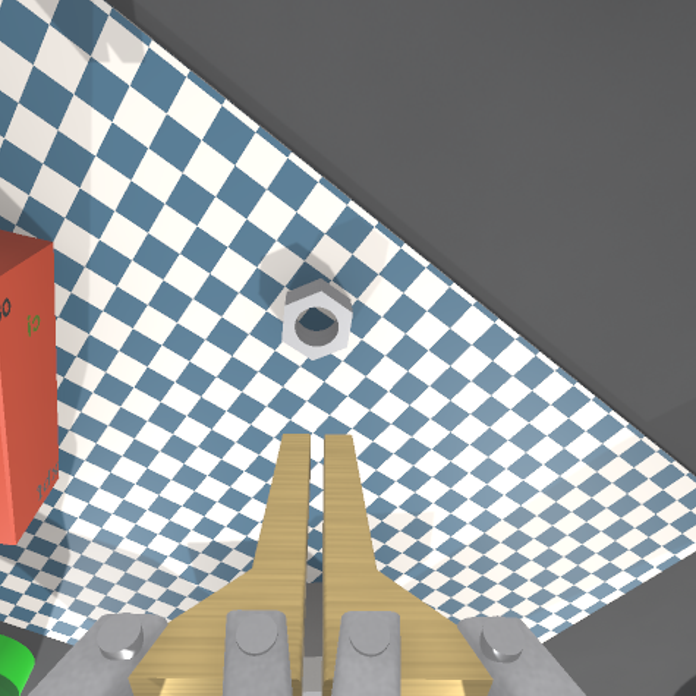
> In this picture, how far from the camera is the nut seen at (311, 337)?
14.7cm.
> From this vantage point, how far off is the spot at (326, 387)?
16.2cm.
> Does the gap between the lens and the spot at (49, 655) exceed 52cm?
No.
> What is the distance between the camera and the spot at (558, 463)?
18.4cm.
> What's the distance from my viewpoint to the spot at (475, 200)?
13.8cm.
